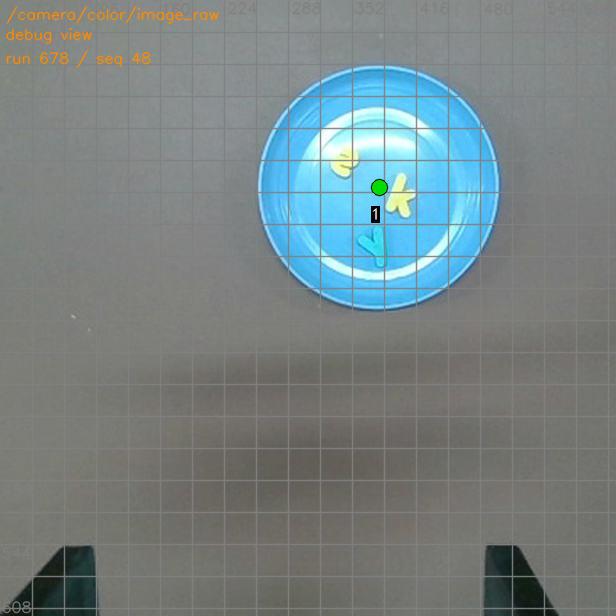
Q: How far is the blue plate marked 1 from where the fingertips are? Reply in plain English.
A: That's about 42.9cm.
